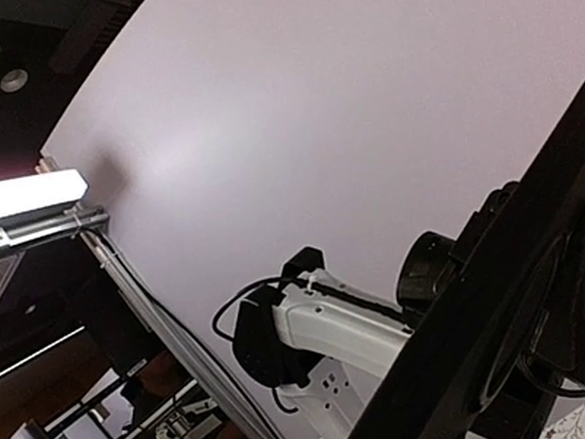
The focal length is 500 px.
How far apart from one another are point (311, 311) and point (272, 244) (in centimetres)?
37.5

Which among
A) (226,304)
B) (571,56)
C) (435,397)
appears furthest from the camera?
(226,304)

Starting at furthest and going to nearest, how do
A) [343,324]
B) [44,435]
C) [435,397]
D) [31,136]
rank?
[44,435] > [31,136] > [343,324] > [435,397]

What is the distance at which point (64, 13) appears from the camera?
2449 millimetres

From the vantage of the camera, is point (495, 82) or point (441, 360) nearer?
point (441, 360)

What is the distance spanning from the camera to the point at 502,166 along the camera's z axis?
0.643m

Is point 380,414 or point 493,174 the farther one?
point 493,174

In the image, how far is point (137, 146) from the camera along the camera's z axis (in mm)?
825

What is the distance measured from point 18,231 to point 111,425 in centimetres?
369.4

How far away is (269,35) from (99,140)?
0.361 metres

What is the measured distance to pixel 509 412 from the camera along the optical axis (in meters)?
0.290

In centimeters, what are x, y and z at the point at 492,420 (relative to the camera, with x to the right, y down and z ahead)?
(13.5, 13.6, 30.0)

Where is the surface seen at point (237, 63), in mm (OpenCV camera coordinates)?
(-87, -240, 742)

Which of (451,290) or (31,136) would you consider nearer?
(451,290)

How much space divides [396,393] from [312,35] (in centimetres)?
67.7

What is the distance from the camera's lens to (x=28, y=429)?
3.208 m

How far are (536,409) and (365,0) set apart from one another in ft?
1.917

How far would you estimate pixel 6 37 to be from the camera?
87.12 inches

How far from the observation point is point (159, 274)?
85.5 centimetres

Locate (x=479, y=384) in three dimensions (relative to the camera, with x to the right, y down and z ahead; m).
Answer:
(0.045, 0.040, 0.109)

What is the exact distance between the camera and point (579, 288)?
14.7 cm

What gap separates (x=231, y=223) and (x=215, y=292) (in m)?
0.123

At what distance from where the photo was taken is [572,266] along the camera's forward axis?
0.139 meters
